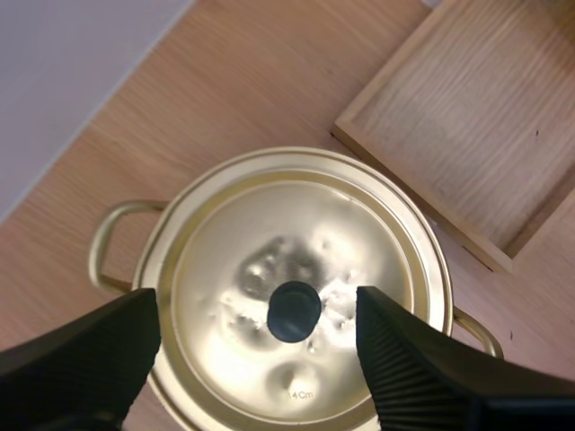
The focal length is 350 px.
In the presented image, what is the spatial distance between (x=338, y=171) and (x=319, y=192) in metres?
0.014

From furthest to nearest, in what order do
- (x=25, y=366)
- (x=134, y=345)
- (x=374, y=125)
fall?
(x=374, y=125) > (x=134, y=345) > (x=25, y=366)

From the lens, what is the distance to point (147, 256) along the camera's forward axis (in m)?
0.166

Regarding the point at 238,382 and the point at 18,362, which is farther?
the point at 238,382

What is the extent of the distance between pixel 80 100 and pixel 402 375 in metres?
0.262

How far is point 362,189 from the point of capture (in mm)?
173

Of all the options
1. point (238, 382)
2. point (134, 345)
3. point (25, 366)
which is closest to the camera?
point (25, 366)

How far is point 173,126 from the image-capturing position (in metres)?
0.242

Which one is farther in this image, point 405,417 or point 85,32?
point 85,32

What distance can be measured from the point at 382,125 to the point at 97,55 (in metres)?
0.202

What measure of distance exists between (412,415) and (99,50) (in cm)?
27.8

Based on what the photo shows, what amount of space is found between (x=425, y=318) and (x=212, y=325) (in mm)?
103

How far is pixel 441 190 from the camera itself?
0.778 ft

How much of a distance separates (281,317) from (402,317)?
0.068 metres

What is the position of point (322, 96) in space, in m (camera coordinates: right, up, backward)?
(0.021, 0.080, -0.244)

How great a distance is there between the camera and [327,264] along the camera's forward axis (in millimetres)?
169

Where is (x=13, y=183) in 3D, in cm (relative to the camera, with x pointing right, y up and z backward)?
(-19.1, 1.8, -23.8)

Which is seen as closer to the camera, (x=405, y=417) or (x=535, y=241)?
(x=405, y=417)

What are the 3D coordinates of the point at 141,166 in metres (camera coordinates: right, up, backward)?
(-0.104, 0.030, -0.241)

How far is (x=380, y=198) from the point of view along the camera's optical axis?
173 millimetres

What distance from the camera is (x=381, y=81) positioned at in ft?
0.779

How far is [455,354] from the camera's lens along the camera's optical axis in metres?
0.068

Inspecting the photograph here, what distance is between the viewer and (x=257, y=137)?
24.4cm
